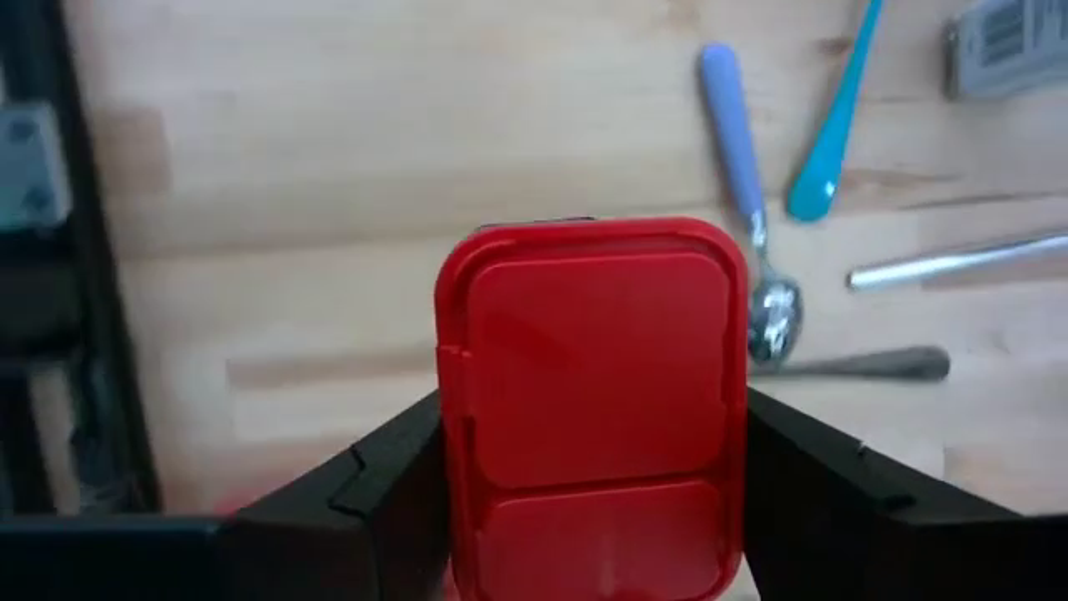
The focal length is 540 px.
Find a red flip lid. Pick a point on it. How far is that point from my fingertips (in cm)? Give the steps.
Where the fingertips would meet: at (589, 400), depth ≈ 11.0 cm
Red flip lid: at (593, 401), depth ≈ 7.9 cm
Forward = object depth - fingertip depth = 7.9 - 11.0 = -3.1 cm
Right of the fingertips ≈ -0.2 cm
Down from the fingertips ≈ -0.5 cm
Total distance = √(forward² + right² + down²) = √((-3.1)² + (-0.2)² + (-0.5)²) = 3.1 cm
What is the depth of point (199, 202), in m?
0.265
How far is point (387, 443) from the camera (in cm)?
7.7
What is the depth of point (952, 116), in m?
0.274
